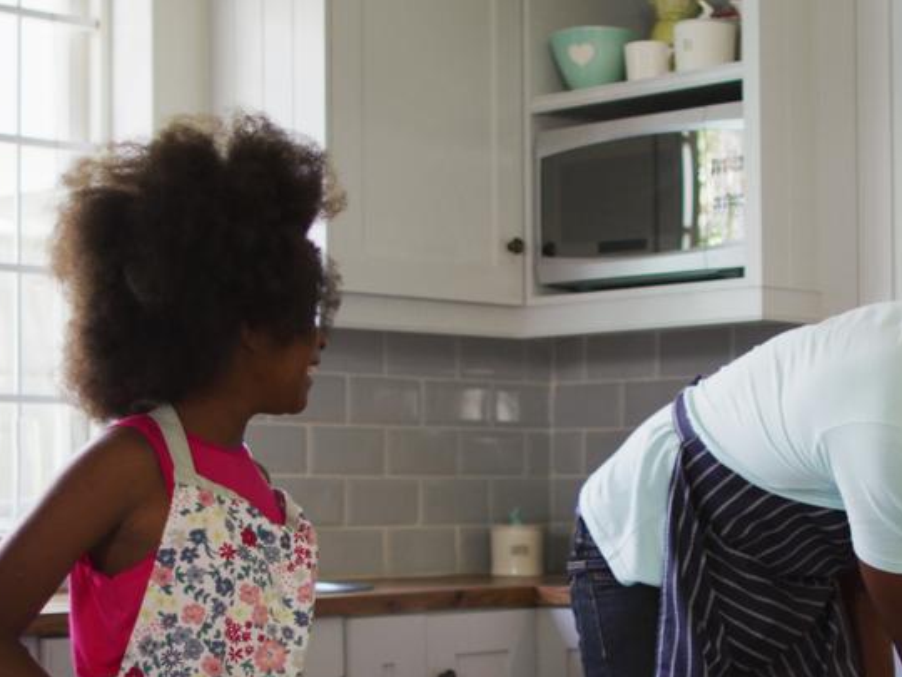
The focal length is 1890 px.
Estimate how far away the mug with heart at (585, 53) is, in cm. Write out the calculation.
Edge pixels: (548, 40), (630, 40)
Physical size: about 17.0 cm
Size in the image = 630 - 548 = 82 px
Depth = focal length * physical size / size in the image = 1890 * 17.0 / 82 = 391.8 cm
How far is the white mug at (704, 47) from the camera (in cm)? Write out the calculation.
Edge pixels: (672, 43), (737, 43)
Physical size: about 12.8 cm
Size in the image = 737 - 672 = 65 px
Depth = focal length * physical size / size in the image = 1890 * 12.8 / 65 = 372.2 cm
